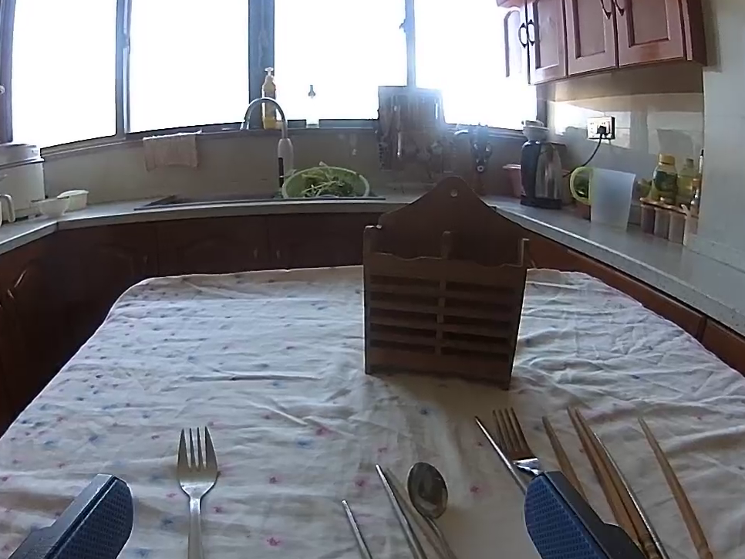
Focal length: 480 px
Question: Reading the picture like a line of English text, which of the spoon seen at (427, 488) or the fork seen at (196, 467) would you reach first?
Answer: The fork

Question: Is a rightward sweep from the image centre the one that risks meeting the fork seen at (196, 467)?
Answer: No

